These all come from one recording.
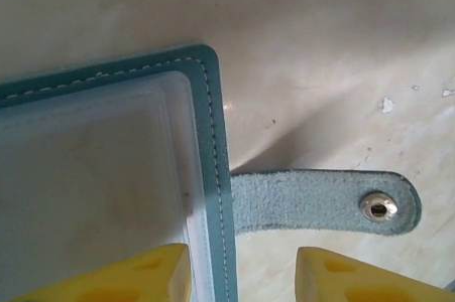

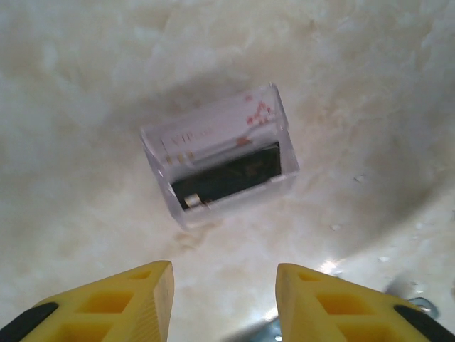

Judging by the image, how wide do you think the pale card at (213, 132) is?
1.4 in

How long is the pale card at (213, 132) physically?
3.4 in

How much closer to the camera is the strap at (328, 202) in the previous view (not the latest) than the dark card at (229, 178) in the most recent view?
3.7 in

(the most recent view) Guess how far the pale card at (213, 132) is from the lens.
7.9 in

